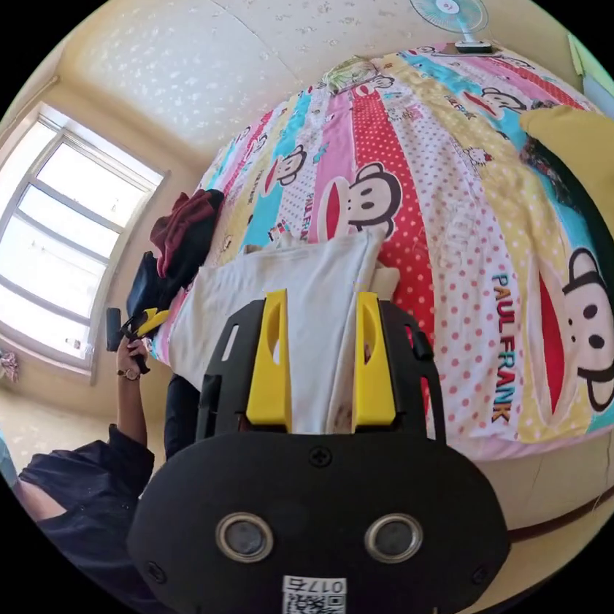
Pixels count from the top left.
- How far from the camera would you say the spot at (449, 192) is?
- 22.6 centimeters.
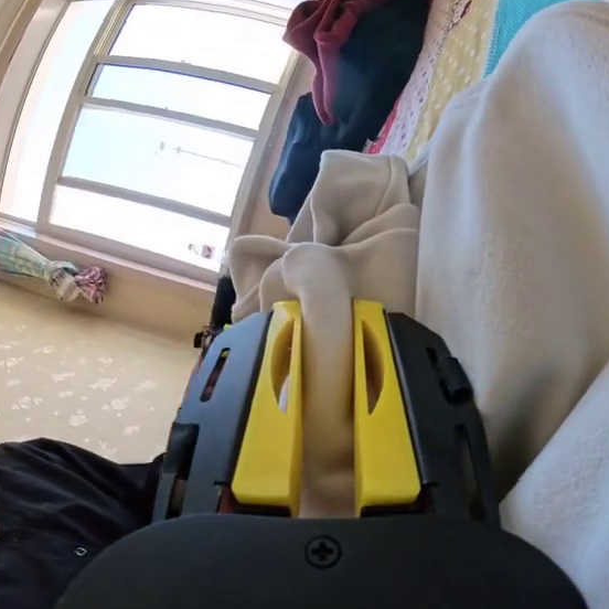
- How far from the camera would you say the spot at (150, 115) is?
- 143.3 centimeters.
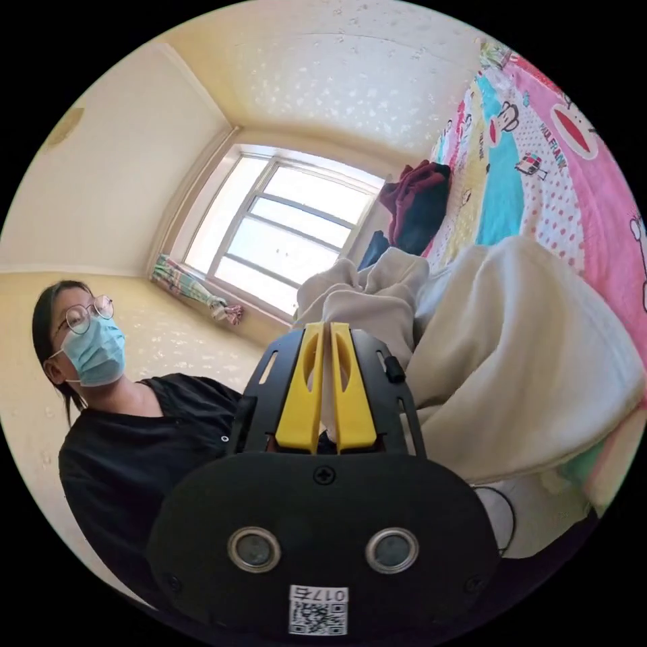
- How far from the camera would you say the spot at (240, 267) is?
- 183.1 centimeters.
